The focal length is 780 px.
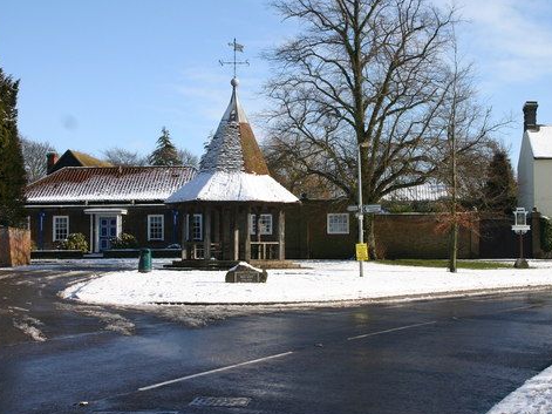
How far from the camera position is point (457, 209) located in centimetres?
3340

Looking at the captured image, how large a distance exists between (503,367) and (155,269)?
966 inches

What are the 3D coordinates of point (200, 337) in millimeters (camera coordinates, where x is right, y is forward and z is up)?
(-1304, 13675, -2265)

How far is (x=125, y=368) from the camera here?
1056cm

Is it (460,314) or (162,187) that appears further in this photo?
(162,187)

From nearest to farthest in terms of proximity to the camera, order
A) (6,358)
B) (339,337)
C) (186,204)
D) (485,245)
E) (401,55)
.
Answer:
(6,358), (339,337), (186,204), (401,55), (485,245)

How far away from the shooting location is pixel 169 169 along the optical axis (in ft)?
178

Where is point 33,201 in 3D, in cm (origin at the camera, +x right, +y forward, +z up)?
(-1571, 5112, 39)

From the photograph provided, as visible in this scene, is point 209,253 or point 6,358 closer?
point 6,358

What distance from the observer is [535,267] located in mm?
36789

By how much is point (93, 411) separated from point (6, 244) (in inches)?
1334

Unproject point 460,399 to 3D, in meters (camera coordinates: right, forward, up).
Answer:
(2.03, 8.58, -2.12)

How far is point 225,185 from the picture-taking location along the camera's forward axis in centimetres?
3256

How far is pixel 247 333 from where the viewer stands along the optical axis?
46.3 feet

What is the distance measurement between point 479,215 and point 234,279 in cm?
2311

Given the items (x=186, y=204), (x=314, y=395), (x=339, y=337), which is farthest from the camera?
(x=186, y=204)

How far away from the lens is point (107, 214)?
167 feet

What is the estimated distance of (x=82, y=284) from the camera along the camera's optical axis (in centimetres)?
2563

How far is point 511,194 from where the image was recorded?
173 ft

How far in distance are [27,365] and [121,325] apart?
4.66 meters

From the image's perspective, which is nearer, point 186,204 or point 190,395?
point 190,395

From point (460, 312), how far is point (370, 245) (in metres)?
23.5

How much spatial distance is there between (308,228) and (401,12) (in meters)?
14.1
